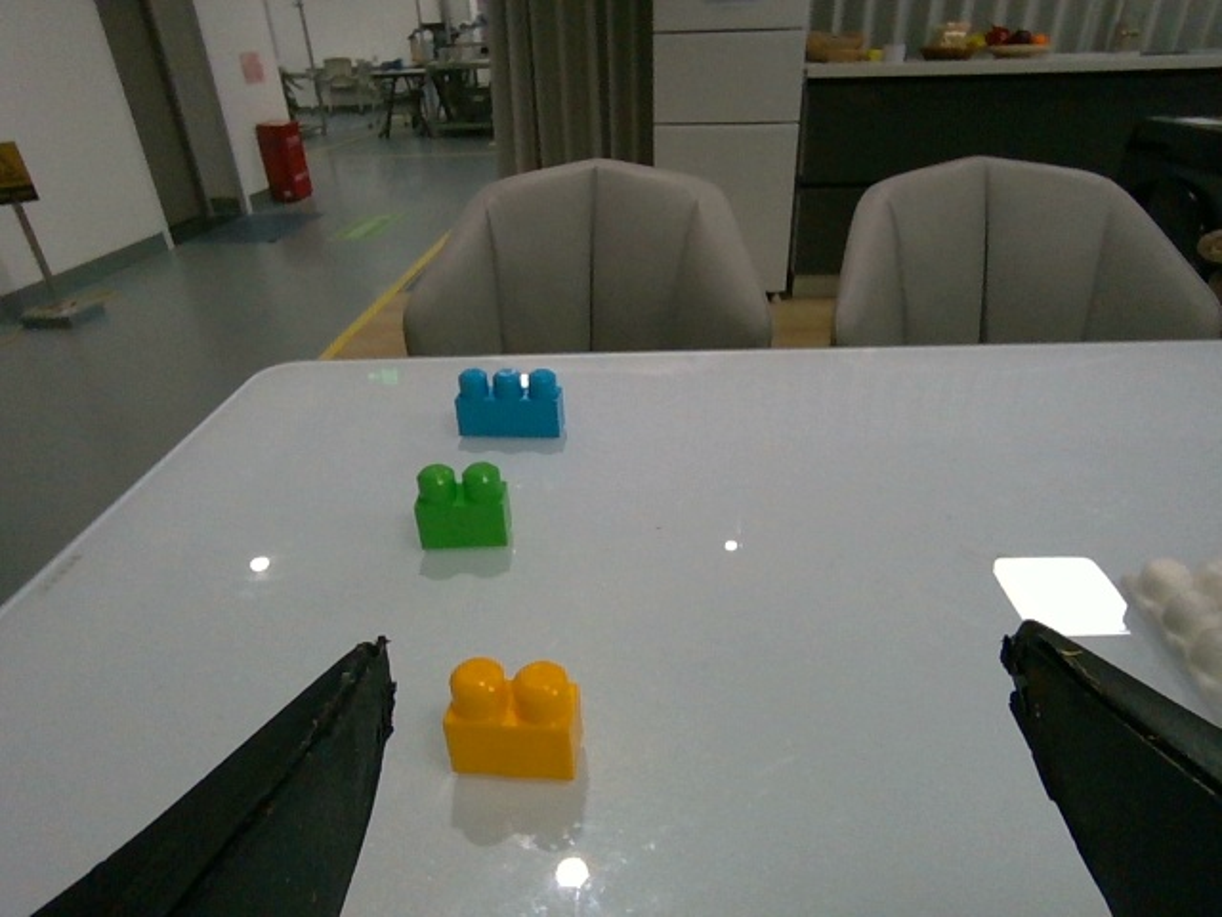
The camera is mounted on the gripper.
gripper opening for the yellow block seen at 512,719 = 67 mm
